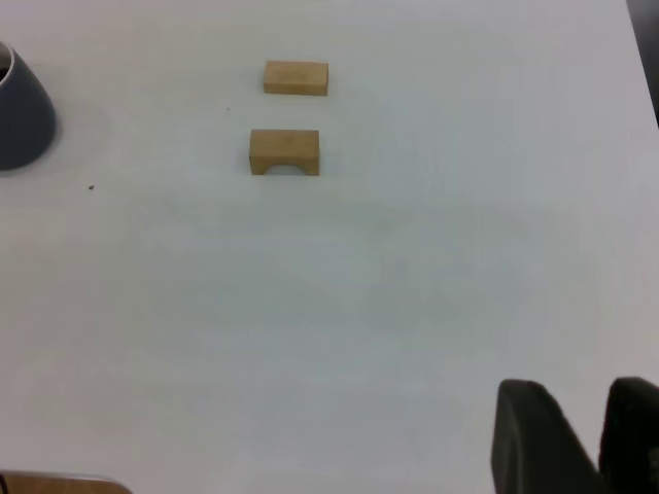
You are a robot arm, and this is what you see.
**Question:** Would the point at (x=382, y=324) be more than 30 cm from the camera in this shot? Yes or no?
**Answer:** Yes

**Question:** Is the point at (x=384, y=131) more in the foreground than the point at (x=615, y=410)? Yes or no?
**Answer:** No

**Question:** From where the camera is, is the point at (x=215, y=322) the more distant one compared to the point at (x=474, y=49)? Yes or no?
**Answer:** No

